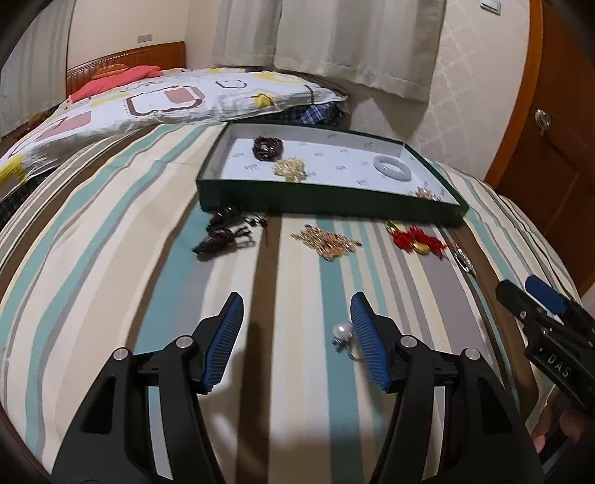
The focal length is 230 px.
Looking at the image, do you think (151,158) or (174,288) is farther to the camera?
(151,158)

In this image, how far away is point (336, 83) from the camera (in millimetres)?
914

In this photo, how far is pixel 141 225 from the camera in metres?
0.18

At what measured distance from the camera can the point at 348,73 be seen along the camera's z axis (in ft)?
2.59

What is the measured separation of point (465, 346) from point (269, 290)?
16.8cm

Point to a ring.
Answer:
(343, 334)

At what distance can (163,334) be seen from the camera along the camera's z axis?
119 mm

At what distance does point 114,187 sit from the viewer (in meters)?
0.22

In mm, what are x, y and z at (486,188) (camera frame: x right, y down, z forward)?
(497, -137, 439)

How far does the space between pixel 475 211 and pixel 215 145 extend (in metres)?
0.43

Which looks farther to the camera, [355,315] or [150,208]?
[150,208]

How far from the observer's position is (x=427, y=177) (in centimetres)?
32.9

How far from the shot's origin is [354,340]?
138mm

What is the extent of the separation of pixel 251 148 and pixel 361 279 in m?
0.26

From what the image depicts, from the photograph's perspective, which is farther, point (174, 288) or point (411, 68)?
point (411, 68)

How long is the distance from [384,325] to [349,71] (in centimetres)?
105.3

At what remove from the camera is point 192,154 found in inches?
11.71

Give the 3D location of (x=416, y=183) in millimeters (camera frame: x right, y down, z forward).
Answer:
(195, -94, 334)
